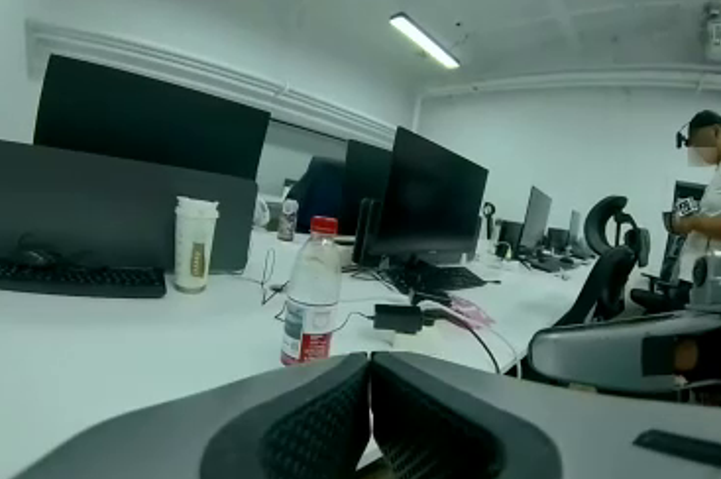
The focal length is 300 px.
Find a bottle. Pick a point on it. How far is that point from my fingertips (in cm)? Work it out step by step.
Where the fingertips would meet: pixel (385, 346), depth ≈ 11.0 cm
Bottle: pixel (315, 275), depth ≈ 33.9 cm
Forward = object depth - fingertip depth = 33.9 - 11.0 = 22.9 cm
Right of the fingertips ≈ -6.6 cm
Down from the fingertips ≈ 2.3 cm
Distance = sqrt(forward^2 + right^2 + down^2) = sqrt(22.9^2 + (-6.6)^2 + 2.3^2) = 23.9 cm
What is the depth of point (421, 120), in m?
4.723
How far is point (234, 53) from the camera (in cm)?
287.1
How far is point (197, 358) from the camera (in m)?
0.363
